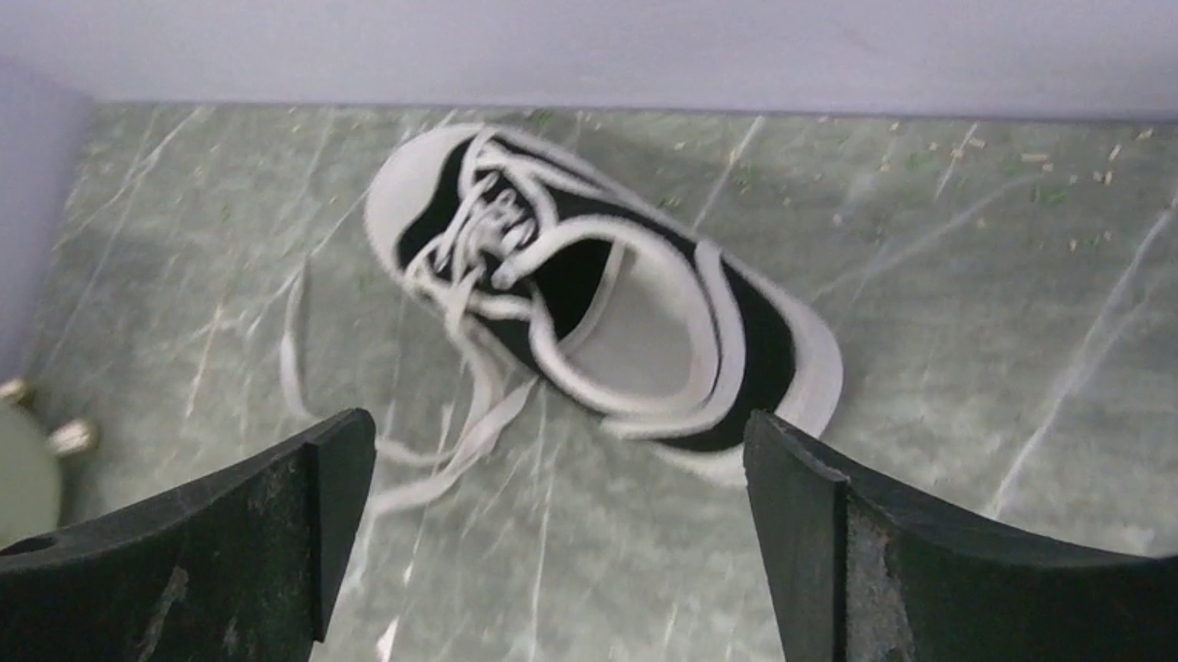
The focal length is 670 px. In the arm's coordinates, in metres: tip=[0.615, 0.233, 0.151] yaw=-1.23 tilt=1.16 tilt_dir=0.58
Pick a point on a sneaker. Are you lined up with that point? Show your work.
Sneaker: pixel (578, 289)
Spot straight below the gripper: (679, 449)
Gap right in the image ≈ -0.043 m
Gap up in the image ≈ 0.064 m
Image right, in the arm's axes = (cos(yaw), sin(yaw)) = (cos(-1.23), sin(-1.23)) = (0.334, -0.942)
Image up, in the arm's axes = (-sin(yaw), cos(yaw)) = (0.942, 0.334)
Move = gap right × image right + gap up × image up = -0.043 × (0.334, -0.942) + 0.064 × (0.942, 0.334) = (0.046, 0.062) m
New position = tip + move = (0.615, 0.233) + (0.046, 0.062) = (0.661, 0.295) m
Length of the move = √(0.046² + 0.062²) = 0.077 m
Lined up (within 0.02 m)? 0.077 ≥ 0.02, so no
